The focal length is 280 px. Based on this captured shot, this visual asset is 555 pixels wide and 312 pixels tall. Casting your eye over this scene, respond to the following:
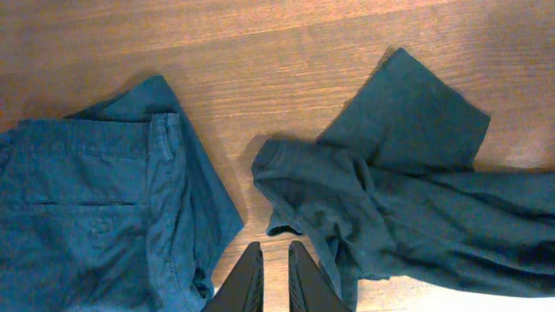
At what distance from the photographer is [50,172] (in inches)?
12.49

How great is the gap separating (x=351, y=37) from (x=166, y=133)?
0.240 metres

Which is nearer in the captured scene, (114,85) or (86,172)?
(86,172)

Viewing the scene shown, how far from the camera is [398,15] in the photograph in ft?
1.083

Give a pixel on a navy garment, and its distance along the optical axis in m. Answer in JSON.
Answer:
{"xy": [96, 217], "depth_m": 0.320}

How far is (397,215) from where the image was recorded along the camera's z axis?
0.295 metres

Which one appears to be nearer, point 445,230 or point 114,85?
point 445,230

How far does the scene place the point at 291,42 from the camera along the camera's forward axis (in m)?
0.342

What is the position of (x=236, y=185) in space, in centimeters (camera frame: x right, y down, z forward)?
(-5.0, 3.4, 33.3)

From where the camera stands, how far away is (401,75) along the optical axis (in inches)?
12.56

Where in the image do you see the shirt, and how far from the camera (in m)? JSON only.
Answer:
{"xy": [408, 208], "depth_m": 0.294}

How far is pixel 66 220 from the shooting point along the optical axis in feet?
1.037

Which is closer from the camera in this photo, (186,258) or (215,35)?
(186,258)

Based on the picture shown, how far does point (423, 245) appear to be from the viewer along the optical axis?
29.8 cm

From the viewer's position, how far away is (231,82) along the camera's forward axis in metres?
0.346

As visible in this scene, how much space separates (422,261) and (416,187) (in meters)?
0.079

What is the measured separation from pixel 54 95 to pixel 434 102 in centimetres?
47.8

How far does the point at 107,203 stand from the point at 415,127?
0.362 meters

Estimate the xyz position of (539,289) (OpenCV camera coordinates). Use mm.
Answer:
(255, 130, 273)
